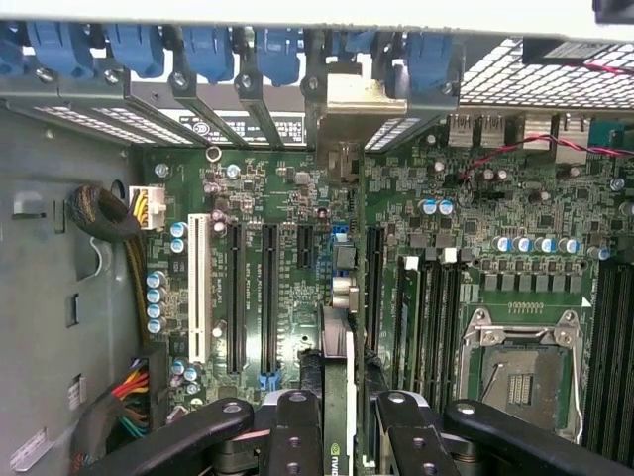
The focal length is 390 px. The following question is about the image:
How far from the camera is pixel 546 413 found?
0.242 meters

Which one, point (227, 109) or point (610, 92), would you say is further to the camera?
point (610, 92)

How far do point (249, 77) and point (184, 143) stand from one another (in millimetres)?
109

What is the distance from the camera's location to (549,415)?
24.3 centimetres

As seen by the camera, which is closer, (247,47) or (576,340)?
(247,47)

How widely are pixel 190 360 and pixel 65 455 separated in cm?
7.0

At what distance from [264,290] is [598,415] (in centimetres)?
22.5

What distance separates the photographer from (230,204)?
0.229 meters

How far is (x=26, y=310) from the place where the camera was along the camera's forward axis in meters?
0.146

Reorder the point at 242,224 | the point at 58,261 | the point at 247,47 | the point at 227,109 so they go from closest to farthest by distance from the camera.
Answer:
the point at 247,47, the point at 227,109, the point at 58,261, the point at 242,224

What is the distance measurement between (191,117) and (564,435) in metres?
0.284

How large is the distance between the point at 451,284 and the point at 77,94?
20.3cm

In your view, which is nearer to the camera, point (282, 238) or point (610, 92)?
point (610, 92)

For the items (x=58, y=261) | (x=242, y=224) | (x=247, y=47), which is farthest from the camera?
(x=242, y=224)

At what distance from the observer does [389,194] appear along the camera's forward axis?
0.230 metres

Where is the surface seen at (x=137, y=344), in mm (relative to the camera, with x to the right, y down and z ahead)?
(-108, 62, 235)

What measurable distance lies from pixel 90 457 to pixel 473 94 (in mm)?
235

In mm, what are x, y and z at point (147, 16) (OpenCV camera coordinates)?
(-34, -45, 77)

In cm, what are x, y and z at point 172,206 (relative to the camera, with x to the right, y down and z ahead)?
(-8.4, -2.1, 22.7)

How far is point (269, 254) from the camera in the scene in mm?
224

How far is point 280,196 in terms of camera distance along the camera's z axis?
22.8 cm

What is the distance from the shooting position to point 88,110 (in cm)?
13.2

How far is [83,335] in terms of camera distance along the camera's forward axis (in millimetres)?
183
